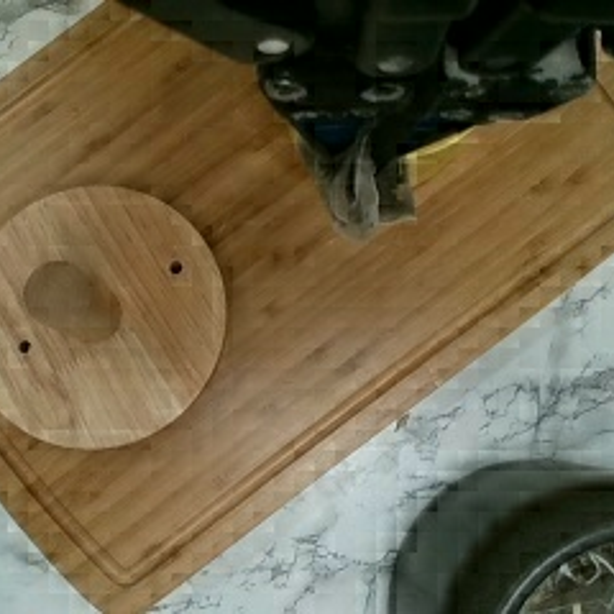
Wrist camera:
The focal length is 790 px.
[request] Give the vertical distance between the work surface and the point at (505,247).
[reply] 1.8 cm.
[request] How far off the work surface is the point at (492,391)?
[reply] 0.0 cm.
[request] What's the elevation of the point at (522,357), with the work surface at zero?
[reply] 0.0 cm.
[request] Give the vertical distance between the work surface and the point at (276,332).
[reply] 1.9 cm.
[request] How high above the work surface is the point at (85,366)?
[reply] 4.5 cm.
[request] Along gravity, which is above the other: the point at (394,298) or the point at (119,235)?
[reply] The point at (119,235).
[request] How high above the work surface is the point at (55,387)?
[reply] 4.4 cm.
